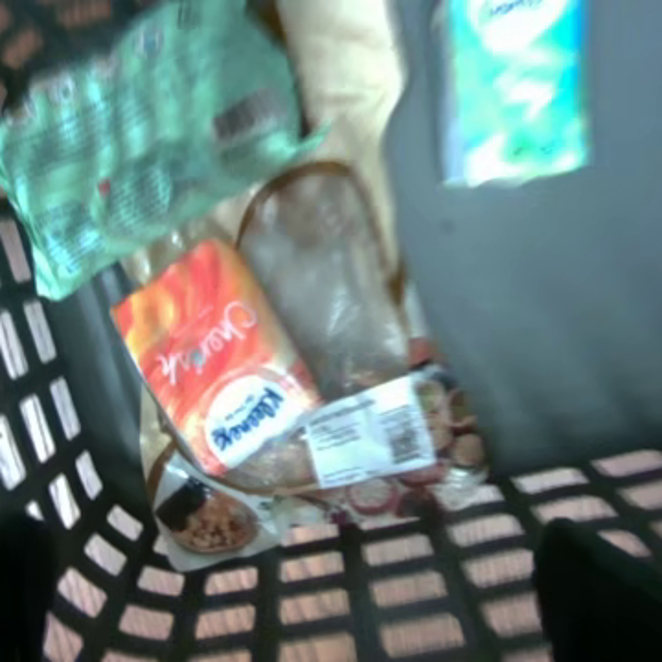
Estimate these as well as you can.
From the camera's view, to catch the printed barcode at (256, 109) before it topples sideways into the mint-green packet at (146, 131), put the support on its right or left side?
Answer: left
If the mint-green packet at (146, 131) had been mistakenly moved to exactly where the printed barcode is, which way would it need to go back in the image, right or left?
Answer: left
